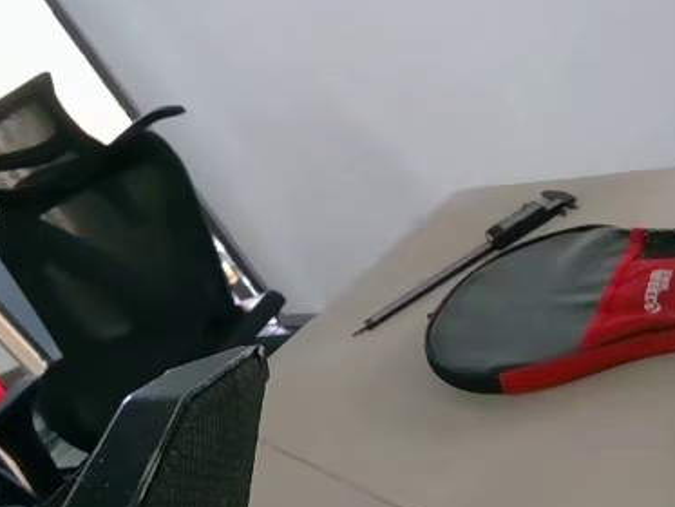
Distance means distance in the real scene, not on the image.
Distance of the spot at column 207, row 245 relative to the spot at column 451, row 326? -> 60 cm.
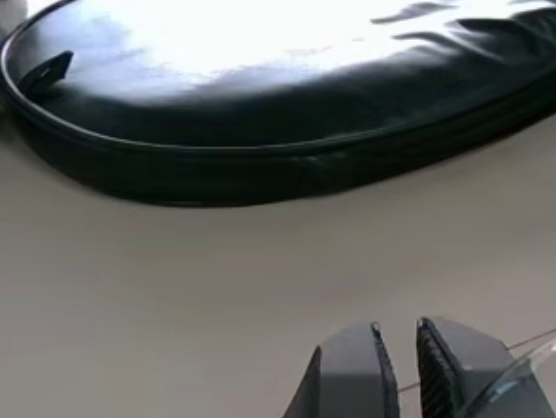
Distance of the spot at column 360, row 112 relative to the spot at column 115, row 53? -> 11 cm.
